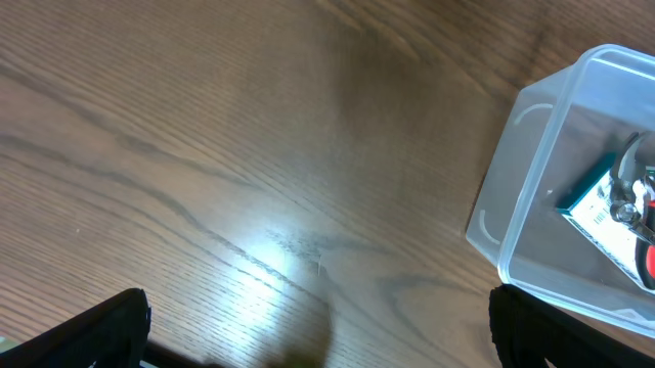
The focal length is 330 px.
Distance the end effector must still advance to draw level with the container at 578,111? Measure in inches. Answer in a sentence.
The fingertips would draw level with the container at 578,111 after a forward move of 9.9 in.
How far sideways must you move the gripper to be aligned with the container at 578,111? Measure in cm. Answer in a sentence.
The horizontal offset in the image from the tool tip to the container at 578,111 is 24.4 cm right.
